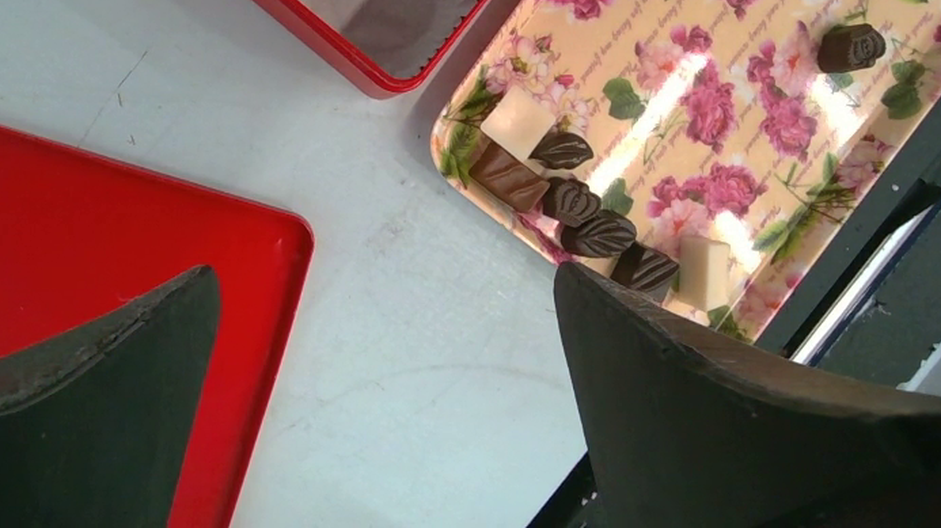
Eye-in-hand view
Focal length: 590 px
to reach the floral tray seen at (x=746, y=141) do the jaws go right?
yes
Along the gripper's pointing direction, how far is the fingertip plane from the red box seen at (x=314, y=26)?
11.3 centimetres
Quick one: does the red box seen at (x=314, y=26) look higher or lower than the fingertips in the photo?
higher
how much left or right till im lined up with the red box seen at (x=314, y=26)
2.7 centimetres left
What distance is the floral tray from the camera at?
31.1 centimetres
